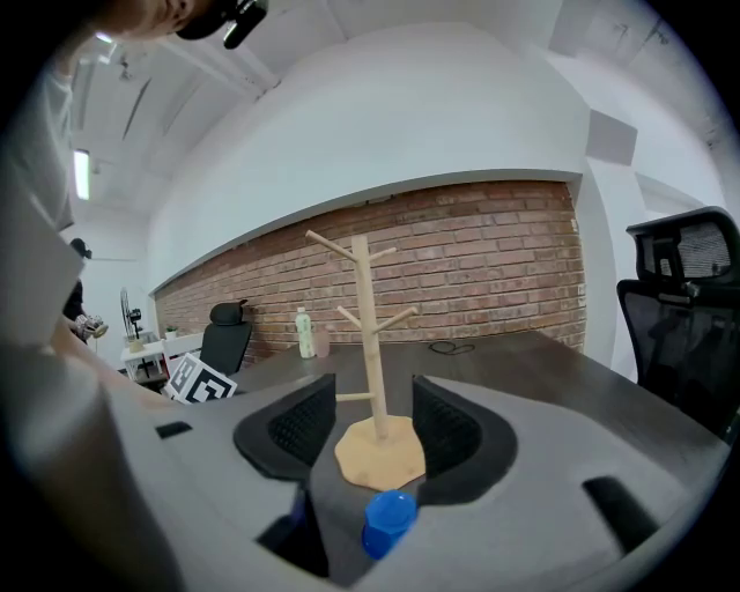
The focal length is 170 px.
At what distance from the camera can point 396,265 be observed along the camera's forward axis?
2.545 ft

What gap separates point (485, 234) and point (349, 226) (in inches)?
24.76

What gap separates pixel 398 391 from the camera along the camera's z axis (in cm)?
40.6

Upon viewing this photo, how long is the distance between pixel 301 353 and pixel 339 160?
35.18 inches

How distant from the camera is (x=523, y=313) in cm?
61.5

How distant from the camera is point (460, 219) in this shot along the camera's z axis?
68.1cm

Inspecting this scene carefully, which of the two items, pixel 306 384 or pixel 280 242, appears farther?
pixel 280 242

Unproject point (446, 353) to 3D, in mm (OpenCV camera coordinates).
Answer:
(282, 231, 586)

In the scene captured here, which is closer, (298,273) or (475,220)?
(475,220)

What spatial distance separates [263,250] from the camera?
1017 millimetres

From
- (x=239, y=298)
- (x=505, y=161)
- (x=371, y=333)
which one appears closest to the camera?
(x=371, y=333)

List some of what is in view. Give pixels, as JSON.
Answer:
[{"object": "upturned blue plastic cup", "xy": [390, 524]}]

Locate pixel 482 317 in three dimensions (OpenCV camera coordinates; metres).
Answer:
(0.489, 0.117, 0.672)

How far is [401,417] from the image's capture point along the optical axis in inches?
11.58

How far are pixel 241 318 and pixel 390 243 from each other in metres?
0.967

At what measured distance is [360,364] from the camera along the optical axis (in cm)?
60.1

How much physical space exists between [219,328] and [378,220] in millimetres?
1208

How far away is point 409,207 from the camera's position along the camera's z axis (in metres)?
0.743
